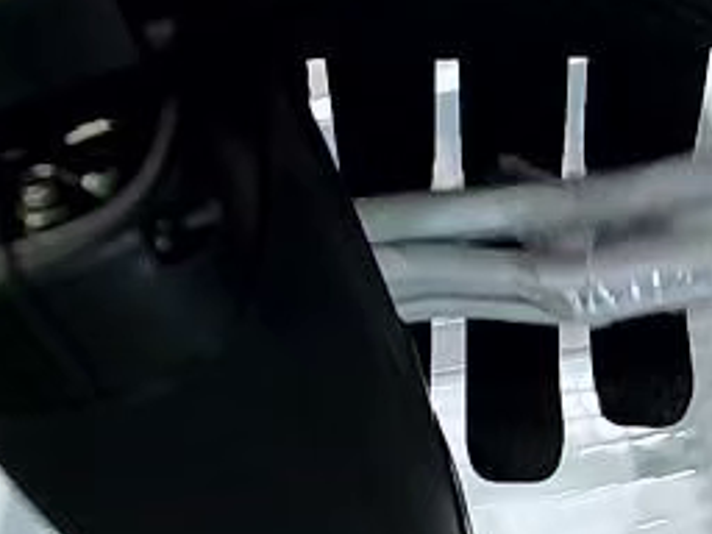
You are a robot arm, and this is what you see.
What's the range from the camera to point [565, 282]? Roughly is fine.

4 inches

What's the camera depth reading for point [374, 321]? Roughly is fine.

3 inches

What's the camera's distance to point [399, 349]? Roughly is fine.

3 inches

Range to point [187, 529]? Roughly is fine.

3 inches

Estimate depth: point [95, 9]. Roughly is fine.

2 inches

